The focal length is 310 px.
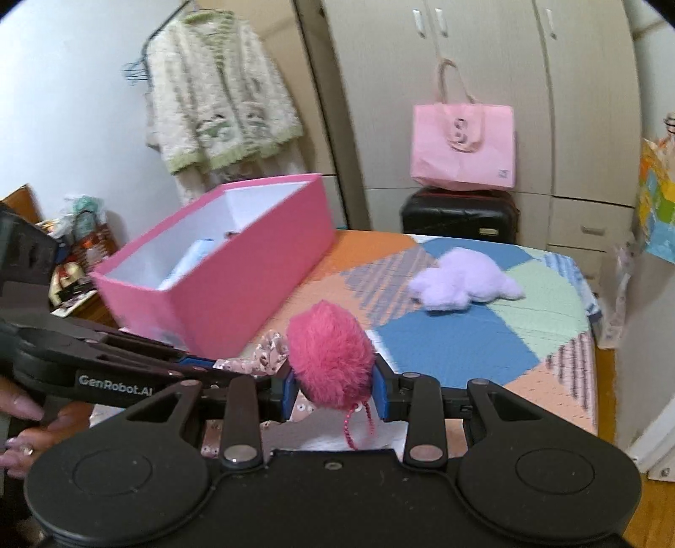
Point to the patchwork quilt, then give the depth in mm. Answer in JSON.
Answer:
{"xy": [464, 350], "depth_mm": 257}

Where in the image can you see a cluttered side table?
(80, 249)

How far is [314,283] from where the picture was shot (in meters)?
0.40

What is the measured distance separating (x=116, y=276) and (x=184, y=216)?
14.9cm

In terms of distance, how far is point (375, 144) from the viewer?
102.5 centimetres

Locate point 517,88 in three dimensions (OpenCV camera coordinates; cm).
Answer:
(56.1, -61.7, 68.5)

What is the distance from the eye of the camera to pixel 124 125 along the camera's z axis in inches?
44.48

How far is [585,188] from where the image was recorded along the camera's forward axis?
0.74m

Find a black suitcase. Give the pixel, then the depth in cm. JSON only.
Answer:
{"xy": [459, 215], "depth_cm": 82.3}

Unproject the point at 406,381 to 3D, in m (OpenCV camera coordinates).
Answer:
(0.025, 0.030, 0.101)

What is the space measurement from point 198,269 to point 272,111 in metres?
1.05

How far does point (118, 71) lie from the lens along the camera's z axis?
0.98m

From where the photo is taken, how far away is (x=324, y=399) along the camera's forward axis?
11.8cm

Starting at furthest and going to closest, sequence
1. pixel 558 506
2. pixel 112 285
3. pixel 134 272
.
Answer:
pixel 134 272, pixel 112 285, pixel 558 506

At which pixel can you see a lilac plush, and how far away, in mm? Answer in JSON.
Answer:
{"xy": [459, 280], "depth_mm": 287}

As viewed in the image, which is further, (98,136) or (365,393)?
(98,136)

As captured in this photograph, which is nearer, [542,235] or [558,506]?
[558,506]

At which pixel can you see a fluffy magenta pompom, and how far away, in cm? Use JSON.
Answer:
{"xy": [329, 350], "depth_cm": 12.1}

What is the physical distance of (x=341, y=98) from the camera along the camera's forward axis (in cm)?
100.4

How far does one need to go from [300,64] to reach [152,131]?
0.80 m

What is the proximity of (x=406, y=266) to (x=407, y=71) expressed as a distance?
813mm

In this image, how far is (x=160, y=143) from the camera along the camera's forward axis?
0.86 m

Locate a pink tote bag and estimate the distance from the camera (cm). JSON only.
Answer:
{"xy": [464, 145], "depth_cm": 78.6}
